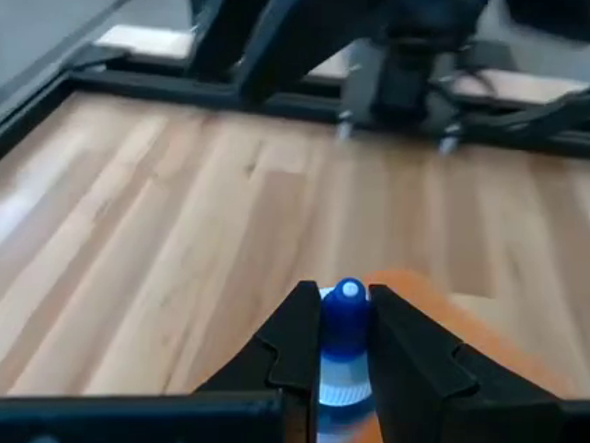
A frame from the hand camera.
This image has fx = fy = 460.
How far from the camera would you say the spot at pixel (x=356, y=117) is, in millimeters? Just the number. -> 466
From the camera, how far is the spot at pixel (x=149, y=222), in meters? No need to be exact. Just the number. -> 0.38
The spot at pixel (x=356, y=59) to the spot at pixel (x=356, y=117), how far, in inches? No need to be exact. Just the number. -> 5
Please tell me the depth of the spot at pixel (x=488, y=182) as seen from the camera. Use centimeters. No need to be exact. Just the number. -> 43
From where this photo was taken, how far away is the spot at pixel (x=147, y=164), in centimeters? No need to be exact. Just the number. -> 43
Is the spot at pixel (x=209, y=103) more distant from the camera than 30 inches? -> no
